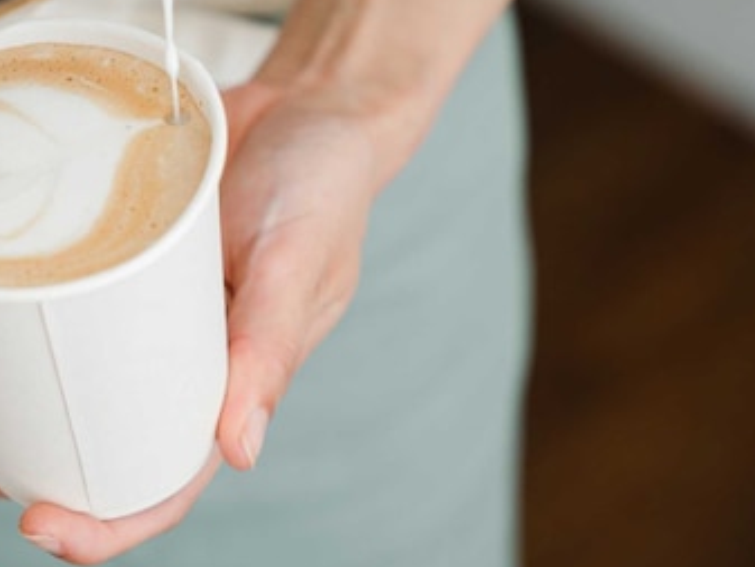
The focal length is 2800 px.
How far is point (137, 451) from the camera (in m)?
0.707
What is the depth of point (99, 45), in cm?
71.8
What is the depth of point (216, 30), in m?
0.814
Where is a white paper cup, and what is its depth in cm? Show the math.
Pixel: (84, 339)
Edge pixels: (66, 21), (92, 514)
Apparent size = sqrt((92 - 66)**2 + (514 - 21)**2) = 494 px
Real size ~ 12.0 cm
Distance = focal length * real size / apparent size = 2800 * 12.0 / 494 = 68.0 cm
